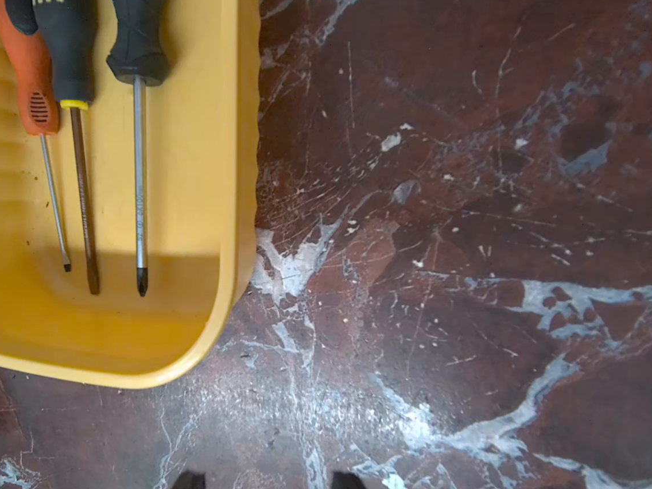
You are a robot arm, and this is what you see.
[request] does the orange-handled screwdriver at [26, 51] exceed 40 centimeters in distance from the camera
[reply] No
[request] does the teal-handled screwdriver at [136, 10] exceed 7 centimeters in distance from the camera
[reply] Yes
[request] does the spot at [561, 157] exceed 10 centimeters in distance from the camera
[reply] Yes
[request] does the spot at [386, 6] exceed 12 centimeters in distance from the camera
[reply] Yes
